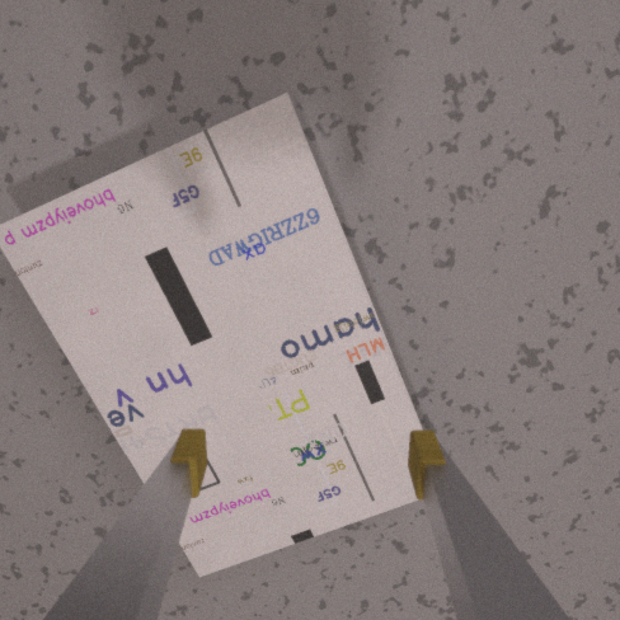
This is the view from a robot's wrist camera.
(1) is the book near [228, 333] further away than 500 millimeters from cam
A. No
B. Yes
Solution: A.
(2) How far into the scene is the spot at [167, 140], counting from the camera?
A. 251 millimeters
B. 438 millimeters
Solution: A.
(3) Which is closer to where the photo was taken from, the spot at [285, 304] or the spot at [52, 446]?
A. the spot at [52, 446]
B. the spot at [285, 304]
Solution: B.
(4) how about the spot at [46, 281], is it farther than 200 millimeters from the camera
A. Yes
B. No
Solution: A.
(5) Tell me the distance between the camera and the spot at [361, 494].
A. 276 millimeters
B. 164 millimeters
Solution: A.
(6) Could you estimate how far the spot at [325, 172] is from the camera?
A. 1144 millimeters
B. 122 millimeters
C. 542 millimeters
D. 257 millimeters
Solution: D.
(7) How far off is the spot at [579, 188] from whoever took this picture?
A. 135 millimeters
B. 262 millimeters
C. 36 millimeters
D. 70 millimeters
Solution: B.
